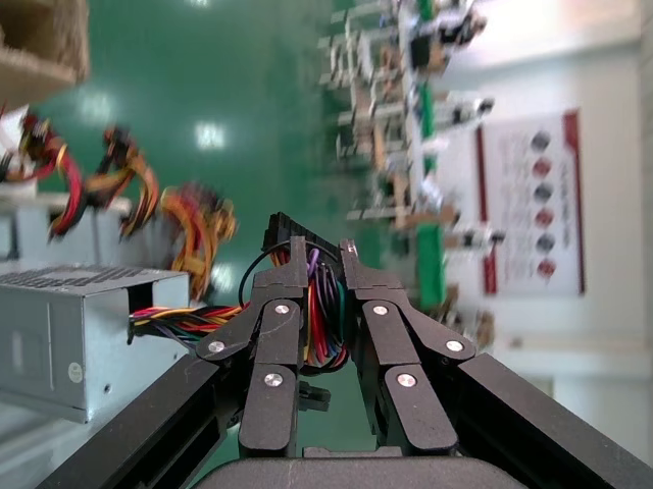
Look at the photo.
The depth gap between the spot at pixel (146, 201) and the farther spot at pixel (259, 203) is 201 centimetres.
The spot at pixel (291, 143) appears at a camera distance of 290 centimetres.
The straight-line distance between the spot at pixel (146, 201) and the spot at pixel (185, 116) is 157 centimetres.
